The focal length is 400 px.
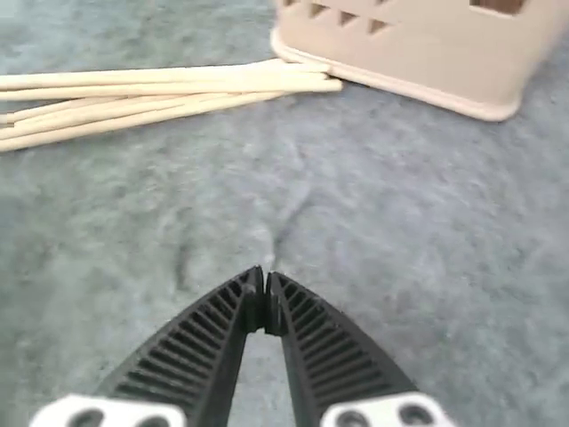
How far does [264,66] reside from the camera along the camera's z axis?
23.2 centimetres

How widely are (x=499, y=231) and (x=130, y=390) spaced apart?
0.177 meters

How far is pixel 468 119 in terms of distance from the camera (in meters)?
0.221

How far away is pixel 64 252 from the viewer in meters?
0.192

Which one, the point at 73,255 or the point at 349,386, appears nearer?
the point at 349,386

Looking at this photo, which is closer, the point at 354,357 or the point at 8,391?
the point at 354,357

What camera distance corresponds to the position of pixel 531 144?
215 mm

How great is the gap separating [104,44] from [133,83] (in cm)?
4.5

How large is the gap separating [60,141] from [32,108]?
0.027m

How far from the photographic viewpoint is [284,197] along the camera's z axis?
0.203 meters

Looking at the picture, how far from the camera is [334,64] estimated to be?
0.767 ft

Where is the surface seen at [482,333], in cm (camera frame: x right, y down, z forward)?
(8.3, 5.2, 17.8)

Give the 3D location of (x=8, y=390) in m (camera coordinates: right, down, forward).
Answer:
(-0.121, 0.074, 0.168)

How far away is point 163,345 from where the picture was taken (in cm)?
9.5

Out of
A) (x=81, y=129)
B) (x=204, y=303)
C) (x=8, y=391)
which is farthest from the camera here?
(x=81, y=129)

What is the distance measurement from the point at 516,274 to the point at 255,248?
123 mm

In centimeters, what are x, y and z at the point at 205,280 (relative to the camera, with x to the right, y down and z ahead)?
(-4.1, 3.1, 18.7)

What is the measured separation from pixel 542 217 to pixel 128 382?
0.649 feet

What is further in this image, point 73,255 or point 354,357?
point 73,255

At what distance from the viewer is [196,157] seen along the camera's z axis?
0.212 m

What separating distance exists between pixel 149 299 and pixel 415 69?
0.180 meters

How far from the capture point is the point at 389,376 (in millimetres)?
86

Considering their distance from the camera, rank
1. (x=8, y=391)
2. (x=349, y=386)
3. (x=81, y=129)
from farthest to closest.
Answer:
(x=81, y=129) > (x=8, y=391) > (x=349, y=386)
